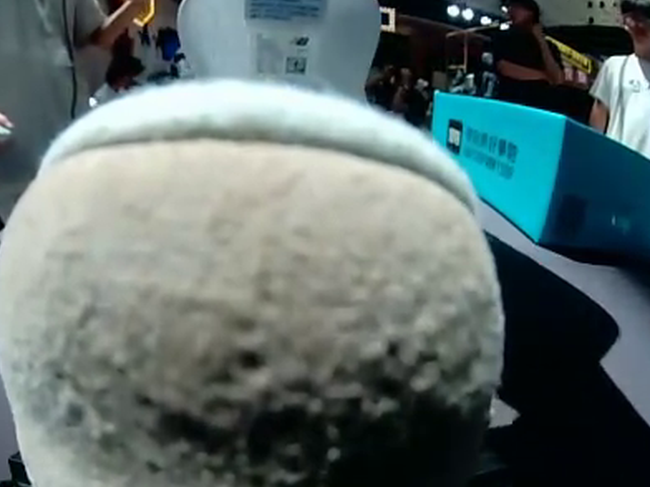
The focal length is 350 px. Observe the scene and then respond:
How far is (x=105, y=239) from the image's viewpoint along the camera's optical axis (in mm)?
32

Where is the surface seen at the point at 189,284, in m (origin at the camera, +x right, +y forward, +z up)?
(-0.014, 0.033, -0.004)

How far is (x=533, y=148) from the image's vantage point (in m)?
0.333

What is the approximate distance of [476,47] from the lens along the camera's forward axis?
5374 mm

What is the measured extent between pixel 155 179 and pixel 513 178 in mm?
430

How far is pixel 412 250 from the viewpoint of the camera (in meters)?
0.038

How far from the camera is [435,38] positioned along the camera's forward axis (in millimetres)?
5649

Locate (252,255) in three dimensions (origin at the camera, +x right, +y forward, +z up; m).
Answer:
(-0.007, 0.035, -0.001)

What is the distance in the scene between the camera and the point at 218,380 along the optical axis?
0.034 m

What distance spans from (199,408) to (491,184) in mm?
474

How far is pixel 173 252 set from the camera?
3.4cm

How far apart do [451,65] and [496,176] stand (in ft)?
21.784

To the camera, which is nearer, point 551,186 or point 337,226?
point 337,226

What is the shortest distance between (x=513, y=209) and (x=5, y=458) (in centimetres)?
49.0

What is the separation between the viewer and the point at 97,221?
0.033 m

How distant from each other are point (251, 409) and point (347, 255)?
0.020 m

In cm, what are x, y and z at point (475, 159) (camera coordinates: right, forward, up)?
(22.1, 47.2, 12.8)

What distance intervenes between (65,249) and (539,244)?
40.2 centimetres

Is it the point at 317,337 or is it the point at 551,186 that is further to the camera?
the point at 551,186

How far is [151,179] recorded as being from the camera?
0.114 feet

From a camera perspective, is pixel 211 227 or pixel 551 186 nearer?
pixel 211 227
